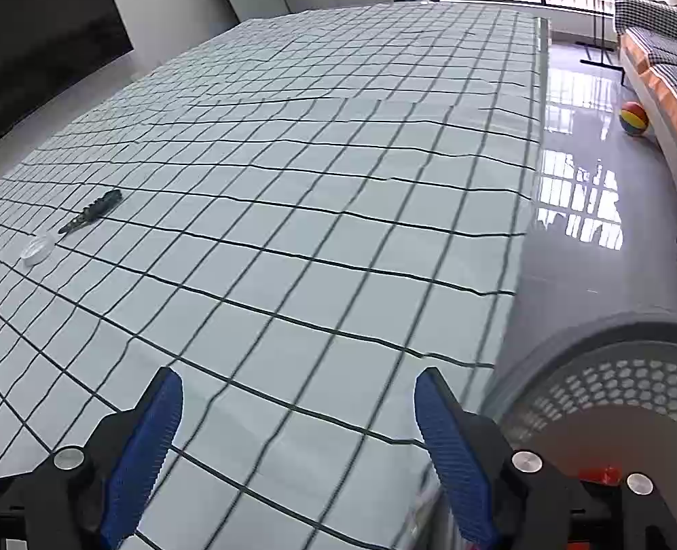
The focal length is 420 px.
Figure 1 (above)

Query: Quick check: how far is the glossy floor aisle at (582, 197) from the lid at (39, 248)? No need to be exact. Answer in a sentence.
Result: The Euclidean distance from the glossy floor aisle at (582, 197) to the lid at (39, 248) measures 1655 millimetres.
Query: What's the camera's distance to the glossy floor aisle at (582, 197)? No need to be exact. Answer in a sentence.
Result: The z-distance from the camera to the glossy floor aisle at (582, 197) is 1396 millimetres.
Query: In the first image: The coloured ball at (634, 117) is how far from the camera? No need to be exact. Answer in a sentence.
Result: The coloured ball at (634, 117) sits 1578 millimetres from the camera.
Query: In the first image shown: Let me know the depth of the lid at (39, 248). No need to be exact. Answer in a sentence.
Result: From the look of it, the lid at (39, 248) is 334 millimetres from the camera.
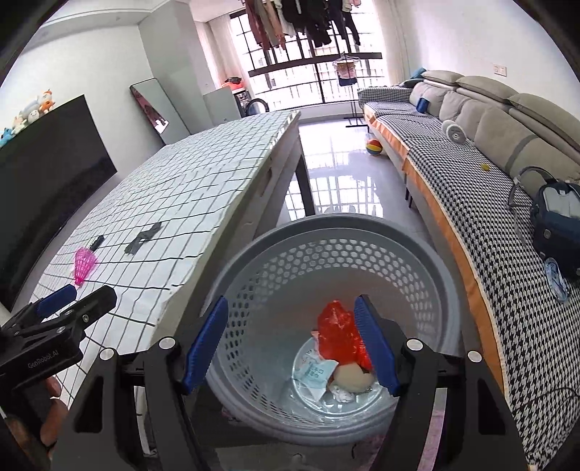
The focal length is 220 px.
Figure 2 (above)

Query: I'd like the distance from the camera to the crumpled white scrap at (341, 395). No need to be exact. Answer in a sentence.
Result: The range from the camera to the crumpled white scrap at (341, 395) is 303 millimetres.
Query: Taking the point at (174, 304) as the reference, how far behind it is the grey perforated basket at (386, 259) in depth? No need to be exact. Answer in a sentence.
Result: Depth-wise, the grey perforated basket at (386, 259) exceeds the point at (174, 304) by 81 millimetres.
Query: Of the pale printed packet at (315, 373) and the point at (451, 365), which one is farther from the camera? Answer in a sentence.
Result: Between the point at (451, 365) and the pale printed packet at (315, 373), the more distant from the lens is the pale printed packet at (315, 373).
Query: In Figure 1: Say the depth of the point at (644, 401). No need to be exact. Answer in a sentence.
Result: Along the camera's viewing axis, the point at (644, 401) is 243 millimetres out.
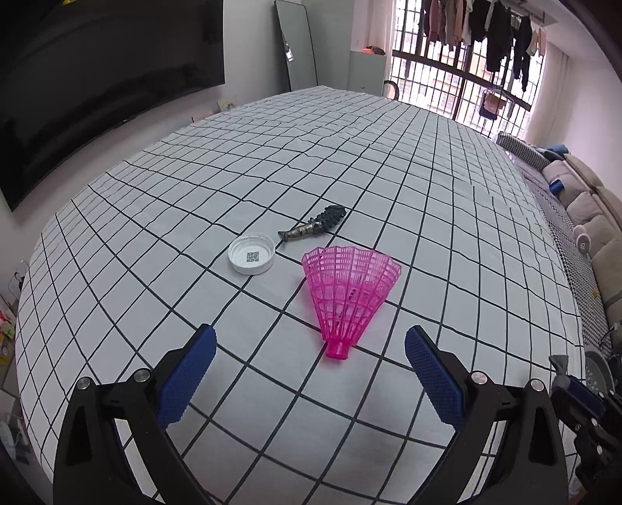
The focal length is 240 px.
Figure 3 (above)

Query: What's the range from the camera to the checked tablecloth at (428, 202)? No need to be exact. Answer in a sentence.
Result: The distance from the camera to the checked tablecloth at (428, 202) is 276 millimetres.
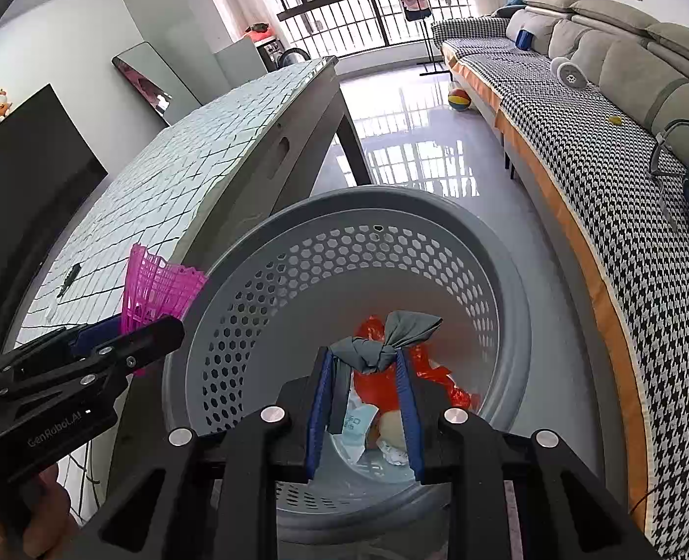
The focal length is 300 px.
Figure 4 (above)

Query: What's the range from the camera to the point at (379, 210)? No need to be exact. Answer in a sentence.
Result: The camera is separated from the point at (379, 210) by 251 millimetres.
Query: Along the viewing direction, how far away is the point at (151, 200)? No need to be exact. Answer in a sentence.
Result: Seen from the camera, the point at (151, 200) lies at a depth of 397 millimetres.
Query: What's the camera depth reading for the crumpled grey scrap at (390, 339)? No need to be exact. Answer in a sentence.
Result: The crumpled grey scrap at (390, 339) appears at a camera distance of 130 millimetres.
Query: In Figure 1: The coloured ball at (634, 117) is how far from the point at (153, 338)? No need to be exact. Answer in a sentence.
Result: The real-world distance between the point at (153, 338) and the coloured ball at (634, 117) is approximately 2245 millimetres.
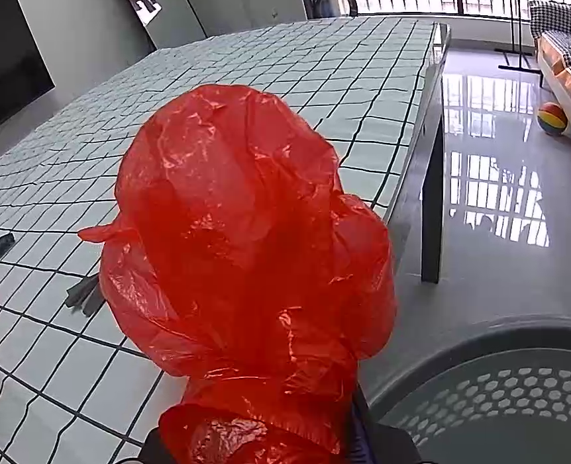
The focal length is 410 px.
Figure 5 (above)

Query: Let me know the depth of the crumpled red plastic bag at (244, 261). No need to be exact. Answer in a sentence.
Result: The crumpled red plastic bag at (244, 261) sits 97 millimetres from the camera.
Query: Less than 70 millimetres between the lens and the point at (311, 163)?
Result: no
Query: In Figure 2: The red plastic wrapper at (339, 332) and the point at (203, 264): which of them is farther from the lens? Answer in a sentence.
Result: Of the pair the red plastic wrapper at (339, 332) and the point at (203, 264), the one farther out is the red plastic wrapper at (339, 332).
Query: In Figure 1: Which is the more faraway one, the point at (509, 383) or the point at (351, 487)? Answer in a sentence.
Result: Comparing how far the point at (509, 383) and the point at (351, 487) are from the camera, the farther is the point at (509, 383).
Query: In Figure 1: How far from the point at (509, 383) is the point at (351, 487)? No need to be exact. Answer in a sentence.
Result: As the crow flies, the point at (351, 487) to the point at (509, 383) is 105 millimetres.
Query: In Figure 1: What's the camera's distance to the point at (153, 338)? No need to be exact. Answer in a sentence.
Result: The distance between the lens and the point at (153, 338) is 236 millimetres.
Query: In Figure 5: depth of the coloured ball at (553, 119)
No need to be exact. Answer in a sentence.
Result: Along the camera's viewing axis, the coloured ball at (553, 119) is 1695 millimetres out.
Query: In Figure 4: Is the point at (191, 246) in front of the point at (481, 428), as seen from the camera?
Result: no
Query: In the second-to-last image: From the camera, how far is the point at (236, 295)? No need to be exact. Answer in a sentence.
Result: The point at (236, 295) has a depth from the camera of 279 millimetres.
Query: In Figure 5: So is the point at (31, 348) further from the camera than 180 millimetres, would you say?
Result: yes
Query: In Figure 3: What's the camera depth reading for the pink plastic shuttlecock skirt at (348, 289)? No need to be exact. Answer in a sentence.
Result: The pink plastic shuttlecock skirt at (348, 289) sits 147 millimetres from the camera.
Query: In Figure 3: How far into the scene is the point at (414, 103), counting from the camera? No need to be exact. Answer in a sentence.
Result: The point at (414, 103) appears at a camera distance of 2867 millimetres.
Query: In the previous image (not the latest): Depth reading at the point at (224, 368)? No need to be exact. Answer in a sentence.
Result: Relative to the camera, the point at (224, 368) sits at a depth of 259 millimetres.
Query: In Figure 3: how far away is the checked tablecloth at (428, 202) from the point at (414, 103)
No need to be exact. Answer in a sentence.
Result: The point at (414, 103) and the checked tablecloth at (428, 202) sit about 3806 millimetres from each other.
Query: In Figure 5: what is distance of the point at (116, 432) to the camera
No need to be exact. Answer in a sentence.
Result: The depth of the point at (116, 432) is 170 millimetres.
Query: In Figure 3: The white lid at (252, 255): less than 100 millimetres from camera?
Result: no
